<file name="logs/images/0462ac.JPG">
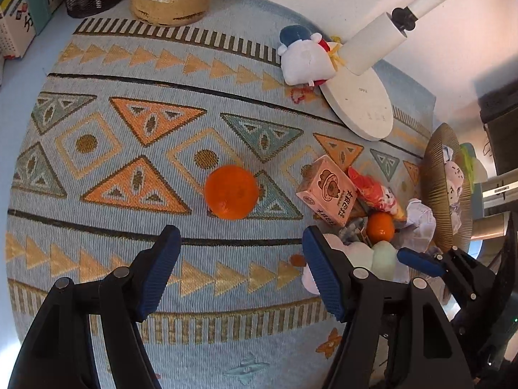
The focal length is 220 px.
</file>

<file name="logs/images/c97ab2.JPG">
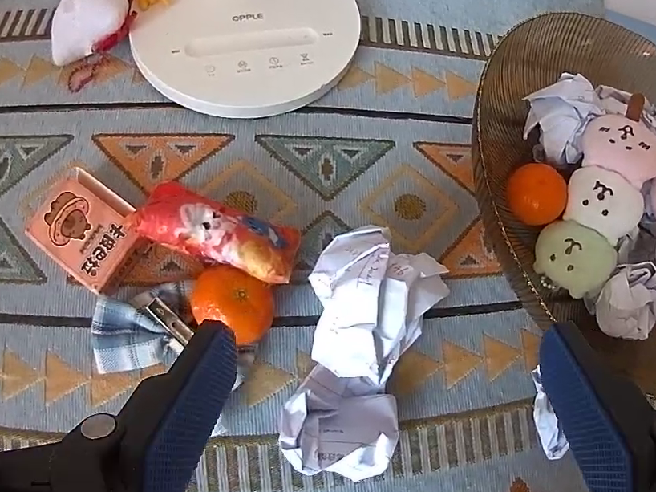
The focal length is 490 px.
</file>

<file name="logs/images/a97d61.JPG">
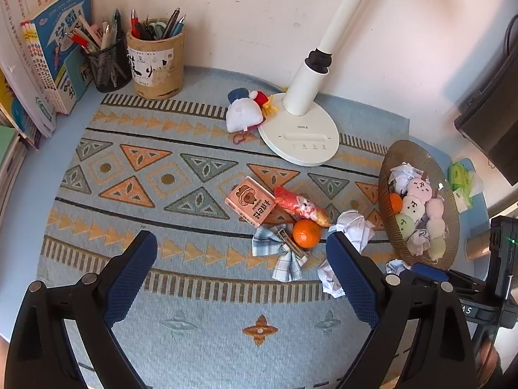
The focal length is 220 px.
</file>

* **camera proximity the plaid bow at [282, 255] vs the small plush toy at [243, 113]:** The plaid bow.
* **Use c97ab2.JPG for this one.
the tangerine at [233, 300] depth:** 21.3 cm.
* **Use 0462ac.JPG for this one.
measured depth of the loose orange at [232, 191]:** 14.2 cm.
